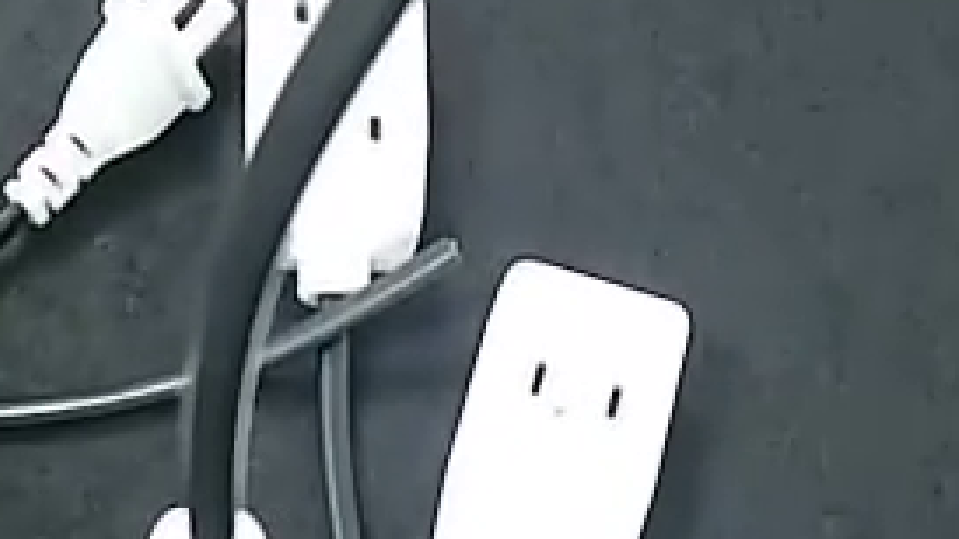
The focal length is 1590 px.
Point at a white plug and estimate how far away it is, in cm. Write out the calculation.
Pixel: (141, 82)
Edge pixels: (78, 65), (176, 118)
Span in pixels = √((176 - 78)² + (118 - 65)²) = 111 px
Physical span ≈ 1.9 cm
Distance = focal length · physical span / span in pixels = 1590 · 1.9 / 111 = 27.2 cm
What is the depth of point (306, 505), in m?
0.252
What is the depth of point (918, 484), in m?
0.256
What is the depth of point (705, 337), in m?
0.265
